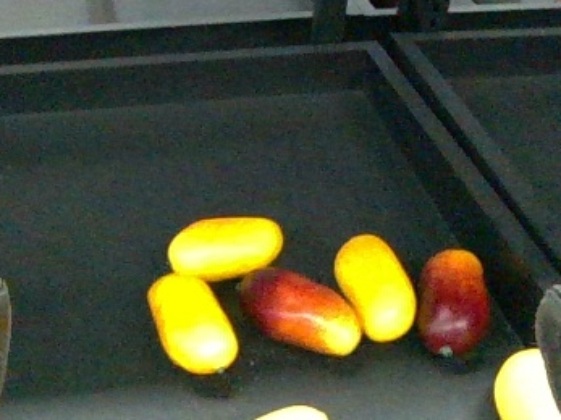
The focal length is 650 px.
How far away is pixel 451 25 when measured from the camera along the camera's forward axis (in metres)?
1.044

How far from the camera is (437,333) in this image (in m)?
0.582

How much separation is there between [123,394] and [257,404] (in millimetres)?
116

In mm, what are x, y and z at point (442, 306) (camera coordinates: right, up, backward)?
(141, -84, -590)

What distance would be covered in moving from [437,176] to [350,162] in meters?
0.127

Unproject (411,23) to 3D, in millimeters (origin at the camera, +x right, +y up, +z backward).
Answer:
(201, 289, -995)

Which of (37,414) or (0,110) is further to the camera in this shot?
(0,110)

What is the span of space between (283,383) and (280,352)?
0.108 feet

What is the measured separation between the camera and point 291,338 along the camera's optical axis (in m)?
0.582

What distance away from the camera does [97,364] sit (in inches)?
22.86

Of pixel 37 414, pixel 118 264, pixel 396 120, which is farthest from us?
pixel 396 120

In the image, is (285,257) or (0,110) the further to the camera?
(0,110)

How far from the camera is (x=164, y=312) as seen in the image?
58.1 cm

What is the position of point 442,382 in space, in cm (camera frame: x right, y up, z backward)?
(14.0, -15.0, -59.2)

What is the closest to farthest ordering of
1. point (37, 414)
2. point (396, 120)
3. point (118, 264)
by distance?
point (37, 414), point (118, 264), point (396, 120)

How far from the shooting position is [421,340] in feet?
1.973

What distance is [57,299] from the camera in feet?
2.100

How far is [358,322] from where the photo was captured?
583 millimetres

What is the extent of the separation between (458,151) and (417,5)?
12.37 inches

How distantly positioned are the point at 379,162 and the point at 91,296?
0.417m

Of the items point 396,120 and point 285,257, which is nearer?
point 285,257

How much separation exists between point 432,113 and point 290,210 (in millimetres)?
226

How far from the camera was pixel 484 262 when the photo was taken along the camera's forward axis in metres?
0.686
